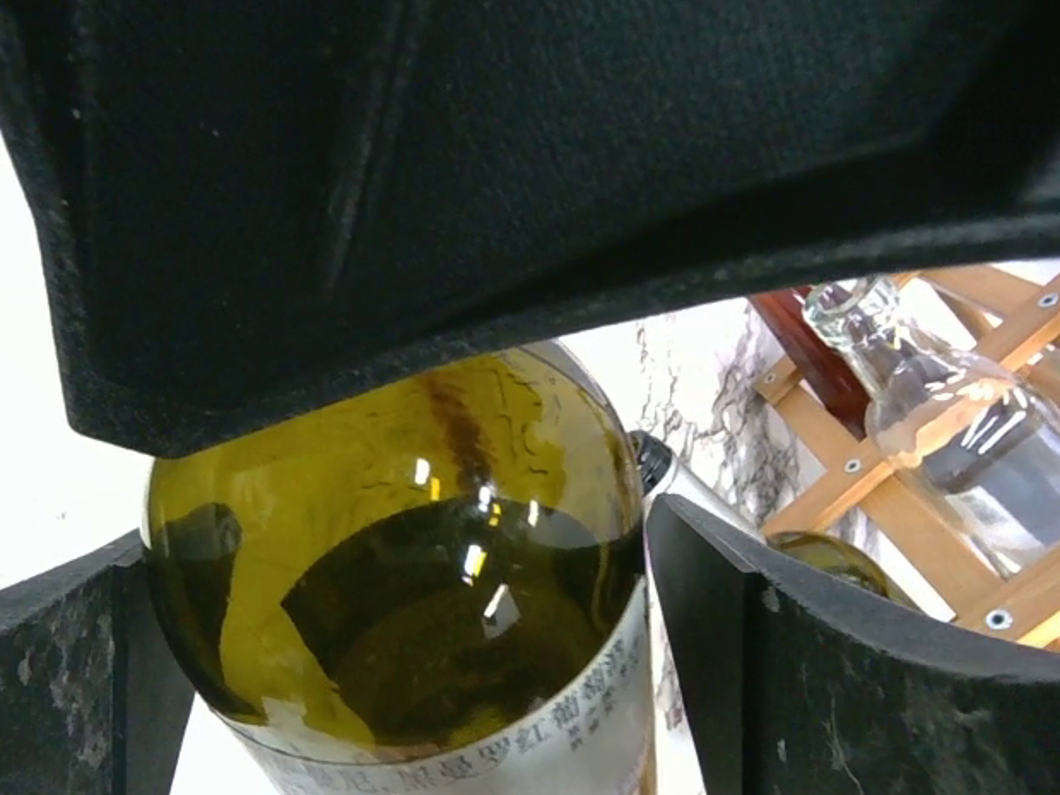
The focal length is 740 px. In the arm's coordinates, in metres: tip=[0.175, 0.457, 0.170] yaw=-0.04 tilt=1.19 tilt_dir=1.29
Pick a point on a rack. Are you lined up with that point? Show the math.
Rack: pixel (1024, 607)
Going straight down, the gripper lands at: (441, 509)
Error right in the image ≈ 0.219 m
Error up in the image ≈ -0.020 m
Image right, in the arm's axes = (cos(yaw), sin(yaw)) = (cos(-0.04), sin(-0.04)) = (0.999, -0.040)
Image up, in the arm's axes = (-sin(yaw), cos(yaw)) = (0.040, 0.999)
Move = error right × image right + error up × image up = 0.219 × (0.999, -0.040) + (-0.020) × (0.040, 0.999) = (0.218, -0.029) m
Goal = tip + move = (0.175, 0.457) + (0.218, -0.029) = (0.393, 0.428) m
Distance to move = √(0.218² + (-0.029)²) = 0.220 m
Lined up (within 0.02 m)? 0.220 ≥ 0.02, so no
